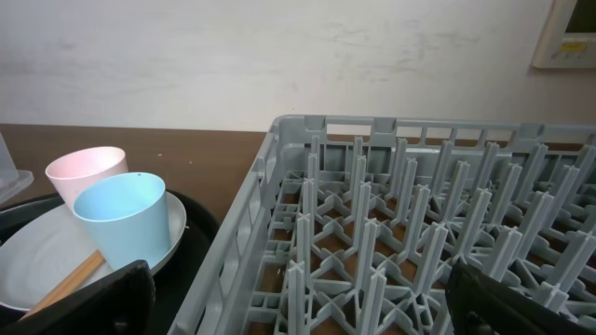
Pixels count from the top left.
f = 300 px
is the robot's hand on the left or right of the shallow black tray @ <174, 277> in this shot?
Options: left | right
right

Would you say the gripper sits to the left of the blue cup?
Options: Yes | No
No

To narrow the gap to the shallow black tray @ <174, 277>, which vertical direction should the gripper move in the picture?
Options: down | up
down

To drag the shallow black tray @ <174, 277> across to the blue cup, does it go up or down in the image?
Options: up | down
up

Will moving the gripper forward by 8 centimetres undershoot the shallow black tray @ <174, 277> at the fingertips?
Options: Yes | No
Yes

